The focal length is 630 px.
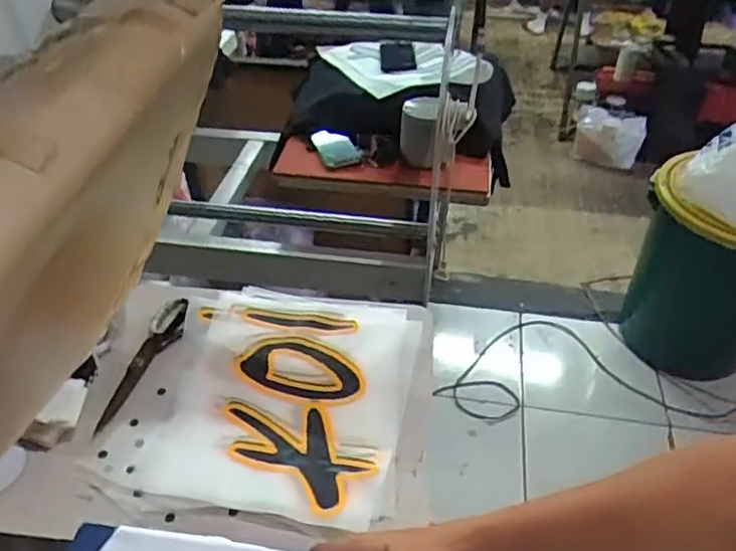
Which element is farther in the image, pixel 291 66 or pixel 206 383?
pixel 291 66

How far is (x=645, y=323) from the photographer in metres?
1.873

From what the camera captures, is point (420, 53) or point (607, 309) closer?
point (420, 53)

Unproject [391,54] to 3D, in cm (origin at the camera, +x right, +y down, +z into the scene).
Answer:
(5.1, -47.7, 136.3)

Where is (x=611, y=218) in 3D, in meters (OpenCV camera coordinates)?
(0.983, -0.229, 2.543)

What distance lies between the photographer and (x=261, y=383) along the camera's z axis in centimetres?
81.8

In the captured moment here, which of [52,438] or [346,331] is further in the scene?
[346,331]

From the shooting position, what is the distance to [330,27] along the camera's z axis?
41.19 inches

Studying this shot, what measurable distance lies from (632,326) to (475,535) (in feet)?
5.136

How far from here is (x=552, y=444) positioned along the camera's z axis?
5.421ft

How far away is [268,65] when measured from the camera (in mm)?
1625

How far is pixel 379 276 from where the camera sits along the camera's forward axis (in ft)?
3.614

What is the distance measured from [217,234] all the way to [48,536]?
0.567 m

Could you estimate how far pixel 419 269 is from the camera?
3.539 ft

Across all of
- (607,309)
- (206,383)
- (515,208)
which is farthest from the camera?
(515,208)

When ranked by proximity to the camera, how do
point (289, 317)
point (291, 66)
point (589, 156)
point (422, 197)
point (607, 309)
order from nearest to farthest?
point (289, 317), point (422, 197), point (291, 66), point (607, 309), point (589, 156)

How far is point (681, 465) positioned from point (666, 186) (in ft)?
4.141

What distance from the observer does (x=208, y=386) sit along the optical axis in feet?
2.613

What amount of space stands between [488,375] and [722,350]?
0.750 m

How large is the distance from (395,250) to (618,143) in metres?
2.021

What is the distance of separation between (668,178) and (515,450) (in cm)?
79.2

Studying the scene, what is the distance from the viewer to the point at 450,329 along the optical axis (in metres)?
1.941

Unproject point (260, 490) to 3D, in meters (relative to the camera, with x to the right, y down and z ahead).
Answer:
(-0.118, 0.236, 0.693)
